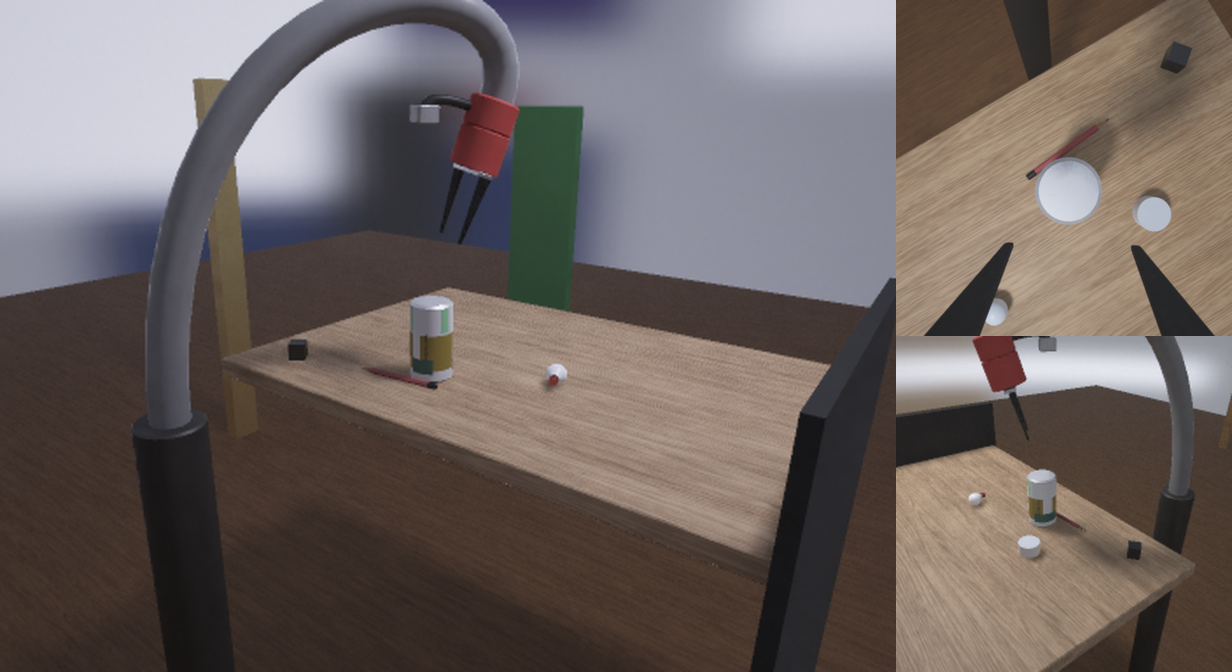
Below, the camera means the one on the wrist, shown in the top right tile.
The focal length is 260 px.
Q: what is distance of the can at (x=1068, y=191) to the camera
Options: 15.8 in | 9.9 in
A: 9.9 in
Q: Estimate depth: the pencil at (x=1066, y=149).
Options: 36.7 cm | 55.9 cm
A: 36.7 cm
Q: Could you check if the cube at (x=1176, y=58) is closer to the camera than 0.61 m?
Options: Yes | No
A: Yes
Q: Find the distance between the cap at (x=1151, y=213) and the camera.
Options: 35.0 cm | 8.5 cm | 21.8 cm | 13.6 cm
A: 35.0 cm
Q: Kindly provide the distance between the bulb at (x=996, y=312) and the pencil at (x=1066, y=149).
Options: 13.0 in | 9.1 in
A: 9.1 in
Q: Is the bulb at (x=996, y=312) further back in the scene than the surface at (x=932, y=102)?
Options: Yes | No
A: No
